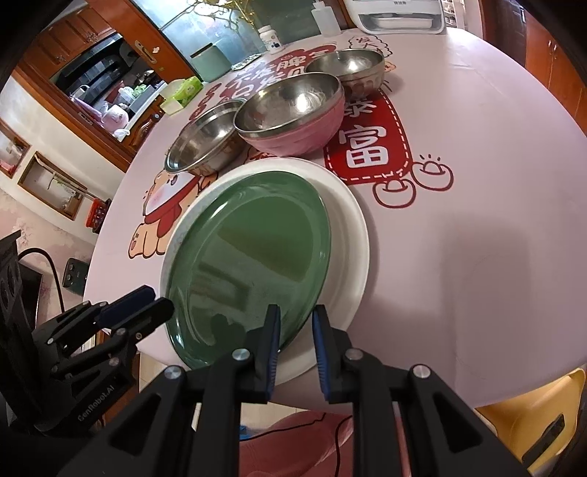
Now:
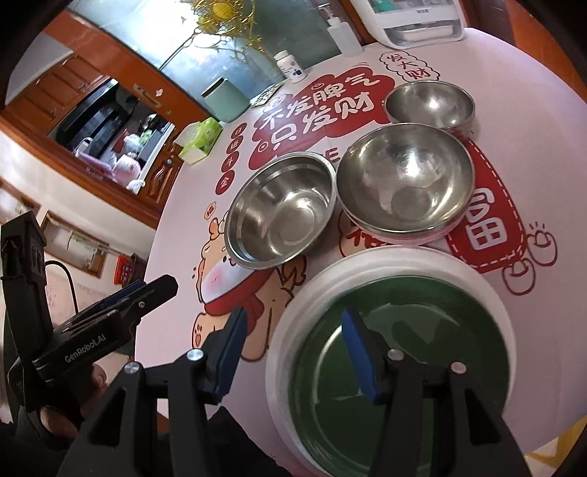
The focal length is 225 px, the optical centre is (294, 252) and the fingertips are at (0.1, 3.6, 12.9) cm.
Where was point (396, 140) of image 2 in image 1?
[293, 83]
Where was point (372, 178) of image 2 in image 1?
[267, 109]
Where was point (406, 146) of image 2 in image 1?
[300, 87]
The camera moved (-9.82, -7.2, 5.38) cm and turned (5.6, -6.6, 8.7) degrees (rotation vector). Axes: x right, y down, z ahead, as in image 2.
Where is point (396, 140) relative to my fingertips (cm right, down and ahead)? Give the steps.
Same point in image 1: (293, 83)
Lens distortion: too large to triangulate
Estimated depth ~ 17.7 cm
Right of the camera ~ 9.6 cm
Down from the camera ~ -10.6 cm
Offset = (right, down, depth) - fingertips = (9.6, -10.6, 17.7) - (0.1, 3.6, 12.9) = (9.5, -14.2, 4.8) cm
Between the fingers? no
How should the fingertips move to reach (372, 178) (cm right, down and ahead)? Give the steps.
Same point in image 1: (267, 109)
Lens distortion: too large to triangulate
Estimated depth ~ 19.0 cm
Right of the camera ~ 7.2 cm
Down from the camera ~ -6.8 cm
Offset = (right, down, depth) - fingertips = (7.2, -6.8, 19.0) - (0.1, 3.6, 12.9) = (7.1, -10.4, 6.1) cm
Between the fingers? no
